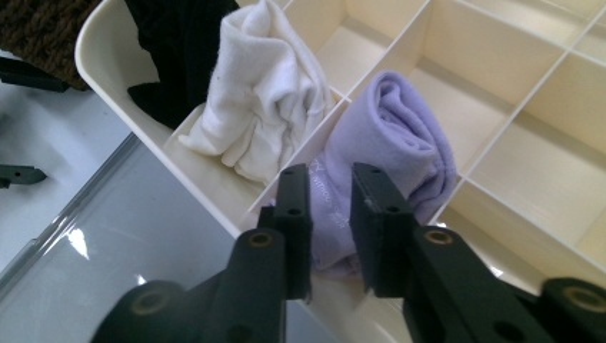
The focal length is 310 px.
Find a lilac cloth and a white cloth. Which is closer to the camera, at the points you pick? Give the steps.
Lilac cloth: pixel (388, 136), depth ~ 9.6 cm
White cloth: pixel (270, 102), depth ~ 12.2 cm
Comparison: 9.6 < 12.2
Answer: lilac cloth
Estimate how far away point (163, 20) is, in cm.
13.6
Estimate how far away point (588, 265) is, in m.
0.10
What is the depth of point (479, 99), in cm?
16.4
